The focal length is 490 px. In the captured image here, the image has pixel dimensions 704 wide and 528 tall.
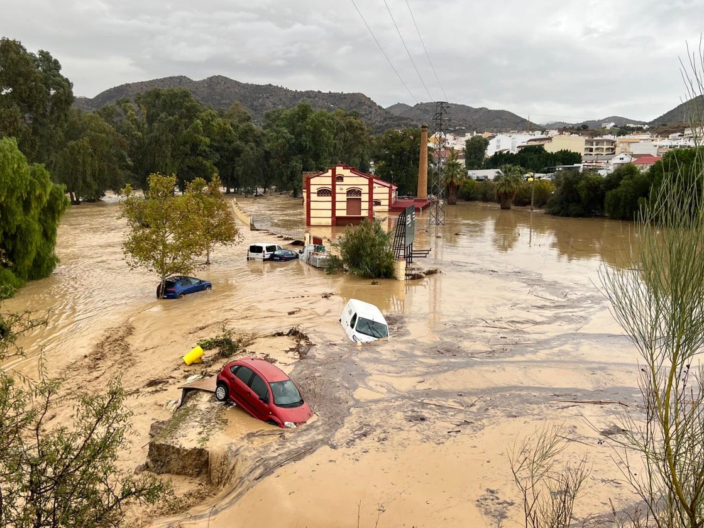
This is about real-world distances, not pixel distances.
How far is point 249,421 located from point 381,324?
26.6ft

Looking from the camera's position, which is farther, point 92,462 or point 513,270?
point 513,270

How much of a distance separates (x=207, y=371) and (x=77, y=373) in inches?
191

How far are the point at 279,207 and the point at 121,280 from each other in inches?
1972

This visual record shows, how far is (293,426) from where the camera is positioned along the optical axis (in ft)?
36.5

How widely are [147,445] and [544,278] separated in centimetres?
2532

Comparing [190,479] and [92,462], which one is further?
[190,479]

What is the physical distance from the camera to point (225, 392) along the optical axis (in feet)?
39.8

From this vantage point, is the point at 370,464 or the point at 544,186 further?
the point at 544,186

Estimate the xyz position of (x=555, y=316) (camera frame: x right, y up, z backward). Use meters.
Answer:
(9.14, -2.35, -22.14)

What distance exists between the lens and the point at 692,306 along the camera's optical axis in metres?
4.55

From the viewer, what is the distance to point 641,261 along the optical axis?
5003 millimetres

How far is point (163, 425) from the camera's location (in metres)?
11.8

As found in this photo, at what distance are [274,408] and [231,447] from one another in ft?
4.38

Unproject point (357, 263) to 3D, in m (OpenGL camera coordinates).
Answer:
(0.32, 0.02, -29.49)

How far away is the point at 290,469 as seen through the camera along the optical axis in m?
9.39

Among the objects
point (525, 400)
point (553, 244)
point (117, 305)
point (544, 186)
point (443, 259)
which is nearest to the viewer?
point (525, 400)

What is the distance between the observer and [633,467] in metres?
9.96

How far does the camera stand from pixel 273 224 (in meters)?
58.1

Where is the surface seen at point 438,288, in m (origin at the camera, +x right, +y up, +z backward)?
(4.77, -1.37, -27.24)

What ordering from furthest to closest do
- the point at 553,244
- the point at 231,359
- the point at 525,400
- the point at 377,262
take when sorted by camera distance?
the point at 553,244, the point at 377,262, the point at 231,359, the point at 525,400

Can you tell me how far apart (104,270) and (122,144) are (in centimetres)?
5467

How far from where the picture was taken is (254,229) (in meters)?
50.6
